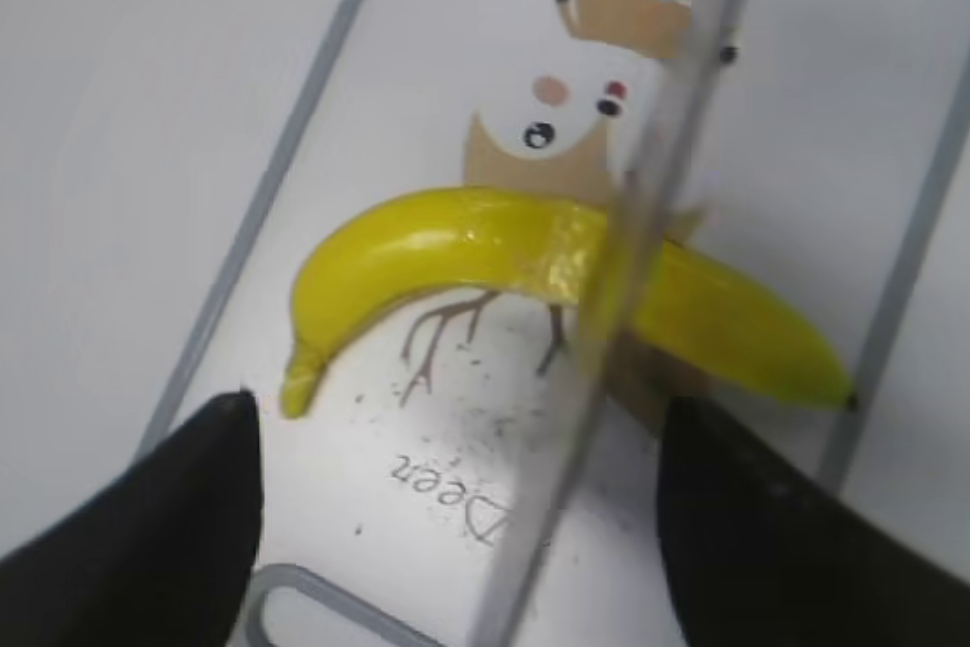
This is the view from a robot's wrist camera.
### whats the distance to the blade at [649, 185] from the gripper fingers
204 mm

